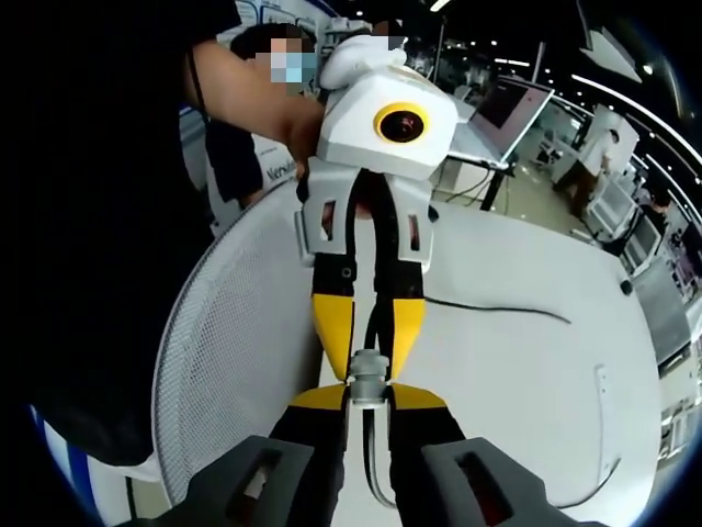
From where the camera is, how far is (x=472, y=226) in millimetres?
496

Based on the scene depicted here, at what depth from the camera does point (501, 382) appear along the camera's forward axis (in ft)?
0.92

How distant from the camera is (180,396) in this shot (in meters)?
0.13

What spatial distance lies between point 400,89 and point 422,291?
11.0 centimetres

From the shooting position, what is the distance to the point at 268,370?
0.840 ft

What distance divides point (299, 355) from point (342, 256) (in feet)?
0.75

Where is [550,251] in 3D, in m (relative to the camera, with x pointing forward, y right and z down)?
(0.478, 0.519, -0.058)

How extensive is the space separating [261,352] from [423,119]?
0.28 meters

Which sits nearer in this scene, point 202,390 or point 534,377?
point 202,390

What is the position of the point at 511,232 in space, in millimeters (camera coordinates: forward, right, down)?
(504, 392, -106)

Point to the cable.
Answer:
[366, 468]

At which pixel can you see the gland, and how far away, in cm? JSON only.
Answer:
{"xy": [369, 379], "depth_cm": 10.6}

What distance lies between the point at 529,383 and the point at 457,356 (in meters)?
0.15

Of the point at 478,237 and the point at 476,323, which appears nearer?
the point at 476,323

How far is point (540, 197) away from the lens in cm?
219.7

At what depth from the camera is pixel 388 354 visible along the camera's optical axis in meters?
0.12

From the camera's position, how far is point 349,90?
0.09 metres

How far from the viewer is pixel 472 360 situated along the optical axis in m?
0.30

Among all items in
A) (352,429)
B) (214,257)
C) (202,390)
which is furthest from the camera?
(352,429)
